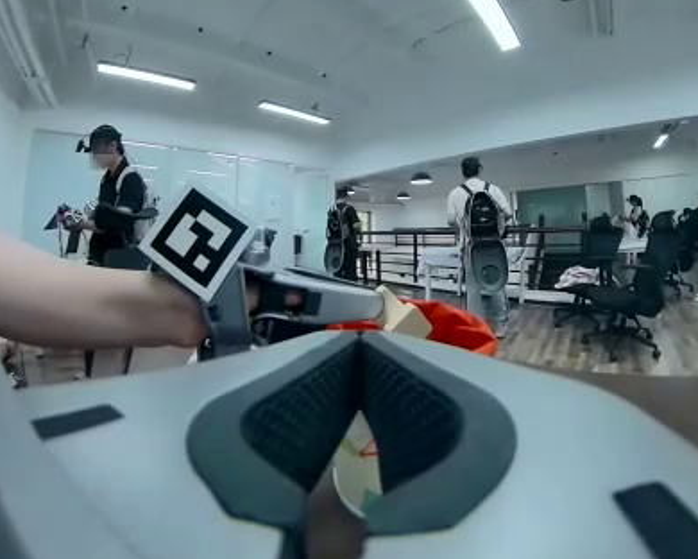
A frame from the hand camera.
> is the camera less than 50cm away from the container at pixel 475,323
Yes
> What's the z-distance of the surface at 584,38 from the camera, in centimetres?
The surface at 584,38 is at a depth of 173.1cm.
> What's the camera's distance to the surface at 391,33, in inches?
The estimated depth of the surface at 391,33 from the camera is 101.3in.
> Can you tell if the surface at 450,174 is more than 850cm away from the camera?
No
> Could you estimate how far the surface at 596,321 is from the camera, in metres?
Measured from the camera, the surface at 596,321 is 2.076m away.
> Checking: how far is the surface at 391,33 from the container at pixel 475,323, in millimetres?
In the real scene, the surface at 391,33 and the container at pixel 475,323 are separated by 3990mm, point to point.
